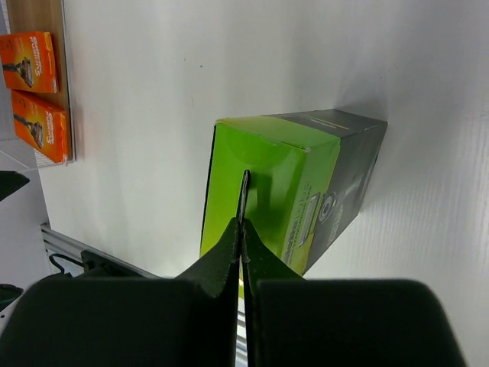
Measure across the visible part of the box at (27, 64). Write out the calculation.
Real size ≈ 10.0 cm
Opposite edges: (24, 33), (31, 91)
Apparent size = √((31 - 24)² + (91 - 33)²) = 58 px
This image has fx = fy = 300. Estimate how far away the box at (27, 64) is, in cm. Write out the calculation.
Distance = focal length × real size / apparent size = 300 × 10.0 / 58 = 51.7 cm
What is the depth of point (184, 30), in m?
0.372
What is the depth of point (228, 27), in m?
0.337
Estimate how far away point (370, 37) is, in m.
0.262
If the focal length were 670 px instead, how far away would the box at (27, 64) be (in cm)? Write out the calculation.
Distance = focal length × real size / apparent size = 670 × 10.0 / 58 = 115.5 cm
